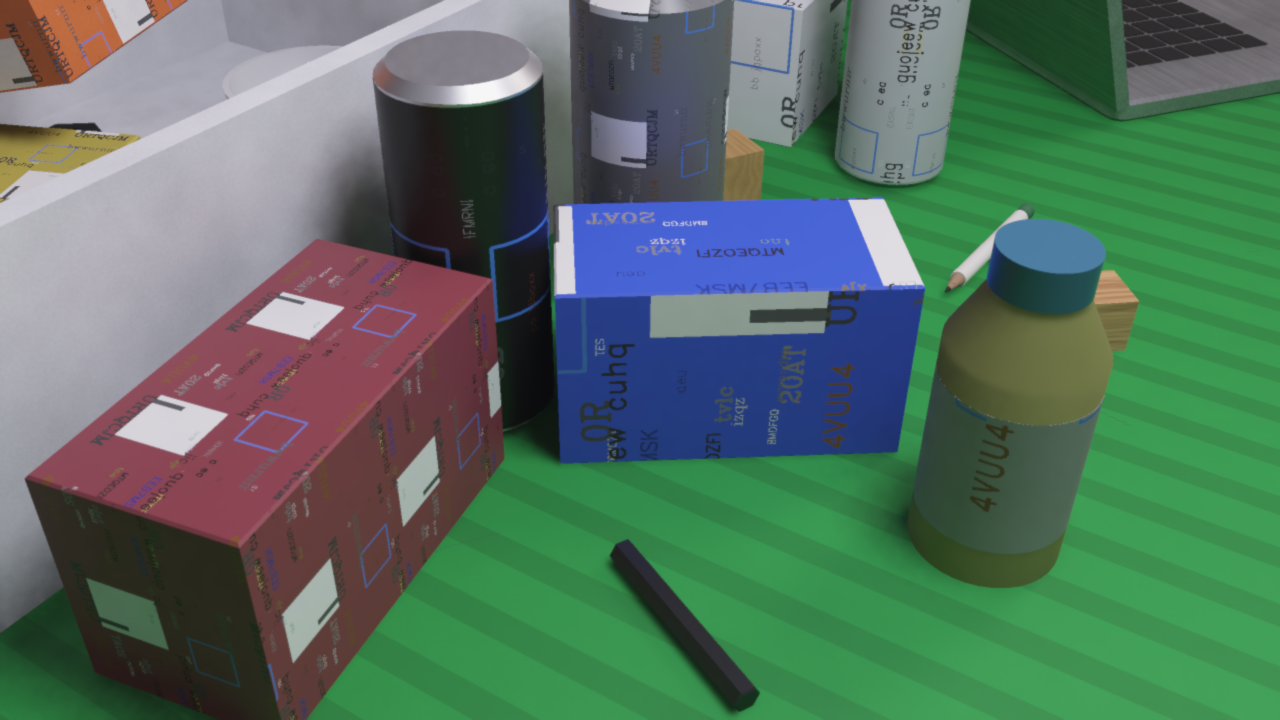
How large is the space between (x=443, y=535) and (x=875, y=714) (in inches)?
5.78

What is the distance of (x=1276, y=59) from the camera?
71.5 centimetres

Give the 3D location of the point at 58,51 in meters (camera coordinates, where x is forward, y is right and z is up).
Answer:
(0.427, -0.198, 0.105)

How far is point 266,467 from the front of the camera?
1.054 feet

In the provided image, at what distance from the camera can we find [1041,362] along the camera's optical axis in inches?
13.69

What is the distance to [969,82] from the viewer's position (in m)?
0.71

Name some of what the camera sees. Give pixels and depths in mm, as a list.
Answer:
- pen [983,252]: 547 mm
- box [732,329]: 410 mm

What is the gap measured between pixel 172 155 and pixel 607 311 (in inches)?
5.48

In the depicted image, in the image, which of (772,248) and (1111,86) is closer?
(772,248)

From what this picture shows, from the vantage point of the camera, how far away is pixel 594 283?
0.41m

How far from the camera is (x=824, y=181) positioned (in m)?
0.61

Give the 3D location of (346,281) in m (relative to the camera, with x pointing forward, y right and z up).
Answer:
(0.394, -0.092, 0.025)

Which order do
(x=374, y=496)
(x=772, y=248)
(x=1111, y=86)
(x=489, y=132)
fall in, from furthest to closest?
(x=1111, y=86) → (x=772, y=248) → (x=489, y=132) → (x=374, y=496)

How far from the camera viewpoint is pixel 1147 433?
0.46 meters

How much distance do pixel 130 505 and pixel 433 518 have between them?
10.7cm

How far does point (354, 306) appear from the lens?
38.2 centimetres

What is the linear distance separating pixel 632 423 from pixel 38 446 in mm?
184

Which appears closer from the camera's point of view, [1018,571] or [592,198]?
[1018,571]
